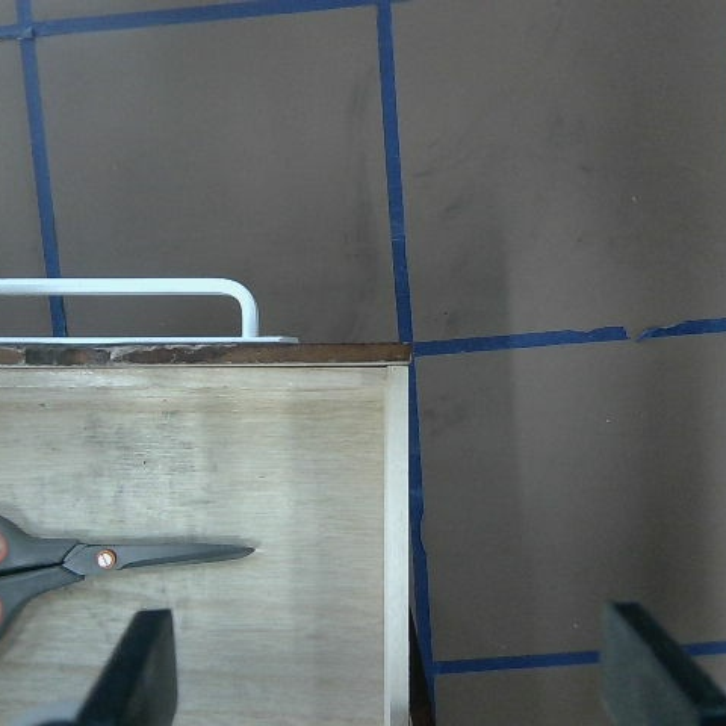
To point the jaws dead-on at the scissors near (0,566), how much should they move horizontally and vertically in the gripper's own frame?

19.4 cm left, then 7.3 cm down

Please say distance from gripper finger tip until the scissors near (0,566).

About 30.0 cm

